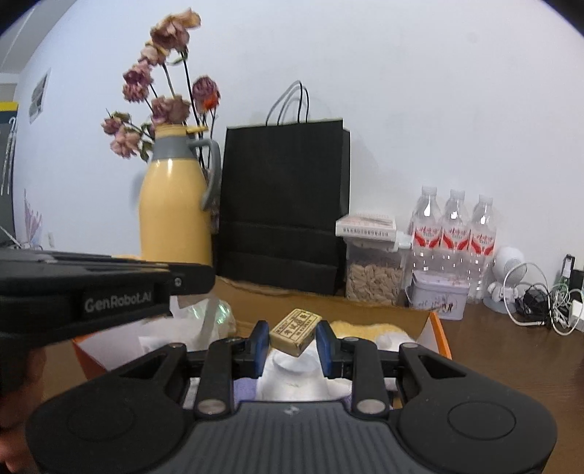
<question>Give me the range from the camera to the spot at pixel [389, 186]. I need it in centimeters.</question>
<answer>About 52.5 centimeters.</answer>
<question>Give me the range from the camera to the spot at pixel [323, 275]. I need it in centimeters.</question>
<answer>About 49.2 centimeters.</answer>
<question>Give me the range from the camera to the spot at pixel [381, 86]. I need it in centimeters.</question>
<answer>About 46.8 centimeters.</answer>
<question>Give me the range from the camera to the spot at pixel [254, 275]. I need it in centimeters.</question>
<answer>About 54.5 centimeters.</answer>
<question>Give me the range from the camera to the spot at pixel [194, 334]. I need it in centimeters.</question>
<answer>About 25.8 centimeters.</answer>
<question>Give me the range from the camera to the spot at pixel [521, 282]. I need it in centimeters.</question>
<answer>About 41.9 centimeters.</answer>
